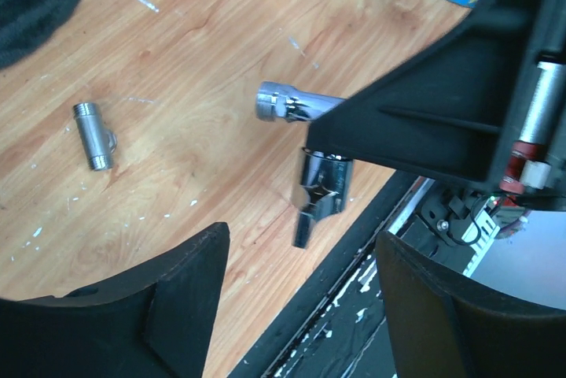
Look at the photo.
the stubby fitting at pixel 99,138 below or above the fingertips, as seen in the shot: above
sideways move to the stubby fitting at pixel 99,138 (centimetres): 16 to the left
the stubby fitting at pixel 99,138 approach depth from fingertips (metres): 0.12
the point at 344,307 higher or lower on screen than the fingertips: lower
